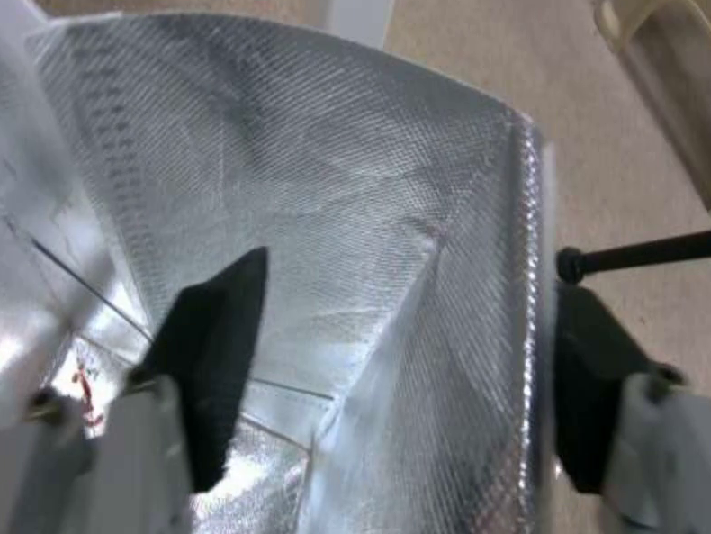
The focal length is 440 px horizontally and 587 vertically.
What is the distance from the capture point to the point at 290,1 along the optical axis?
50.4cm

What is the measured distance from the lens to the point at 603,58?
0.57m

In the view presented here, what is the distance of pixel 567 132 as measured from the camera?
1.634ft

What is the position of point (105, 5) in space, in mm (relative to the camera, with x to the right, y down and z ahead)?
(-259, -203, 441)

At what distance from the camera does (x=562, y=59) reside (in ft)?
1.81

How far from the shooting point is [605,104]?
0.54m

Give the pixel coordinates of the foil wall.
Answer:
(447, 315)

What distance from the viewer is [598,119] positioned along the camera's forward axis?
52.1 cm

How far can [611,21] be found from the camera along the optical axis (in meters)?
0.60

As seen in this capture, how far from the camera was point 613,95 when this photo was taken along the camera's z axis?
54.8 centimetres
